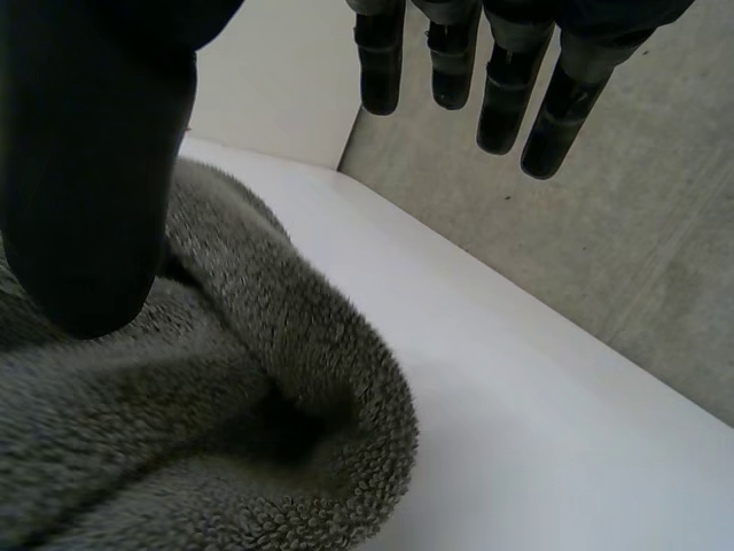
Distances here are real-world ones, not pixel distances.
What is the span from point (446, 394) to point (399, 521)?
0.118 metres

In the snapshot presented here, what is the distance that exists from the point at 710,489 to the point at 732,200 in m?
0.298

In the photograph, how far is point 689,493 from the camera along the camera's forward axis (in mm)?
318

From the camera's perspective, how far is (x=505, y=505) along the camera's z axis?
238mm

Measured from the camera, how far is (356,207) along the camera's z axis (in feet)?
2.244

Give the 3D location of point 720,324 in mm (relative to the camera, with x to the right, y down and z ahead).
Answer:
(376, 55, 470)

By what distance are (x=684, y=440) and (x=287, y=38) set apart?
70.6cm

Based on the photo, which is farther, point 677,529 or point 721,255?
point 721,255

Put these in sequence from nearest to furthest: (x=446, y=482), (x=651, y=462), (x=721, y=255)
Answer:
(x=446, y=482)
(x=651, y=462)
(x=721, y=255)

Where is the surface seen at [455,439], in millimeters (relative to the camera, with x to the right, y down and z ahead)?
(56, 101, 271)

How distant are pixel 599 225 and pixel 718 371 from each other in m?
0.201

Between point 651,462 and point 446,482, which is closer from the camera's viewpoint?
point 446,482

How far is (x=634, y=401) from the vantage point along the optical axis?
0.425 metres

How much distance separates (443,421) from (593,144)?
0.449m

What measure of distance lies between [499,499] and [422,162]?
0.604 metres

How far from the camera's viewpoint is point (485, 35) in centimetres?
67.5

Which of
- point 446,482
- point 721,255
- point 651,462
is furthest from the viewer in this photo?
point 721,255

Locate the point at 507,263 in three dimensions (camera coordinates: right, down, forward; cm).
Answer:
(20.6, -1.2, 64.4)

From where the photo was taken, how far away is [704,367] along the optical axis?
47.8 cm

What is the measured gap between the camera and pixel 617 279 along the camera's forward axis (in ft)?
1.777

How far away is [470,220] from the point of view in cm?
69.0

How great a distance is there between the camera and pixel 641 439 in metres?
0.362

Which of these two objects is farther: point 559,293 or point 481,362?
point 559,293
